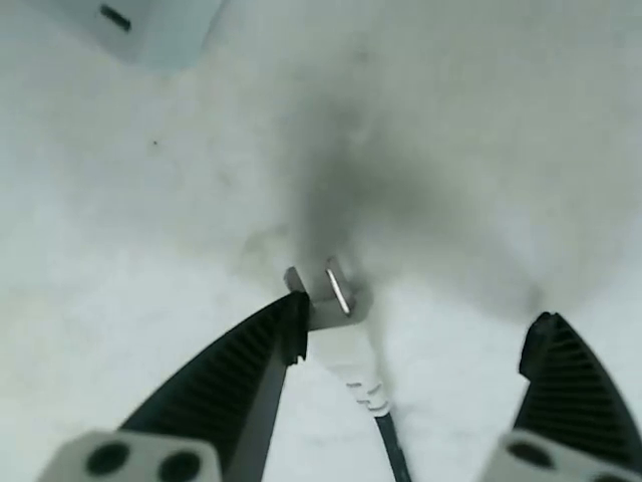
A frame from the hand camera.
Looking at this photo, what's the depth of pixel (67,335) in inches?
6.2

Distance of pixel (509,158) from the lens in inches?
4.3

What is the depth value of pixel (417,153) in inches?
4.4

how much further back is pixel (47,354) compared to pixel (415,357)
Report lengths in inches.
0.9

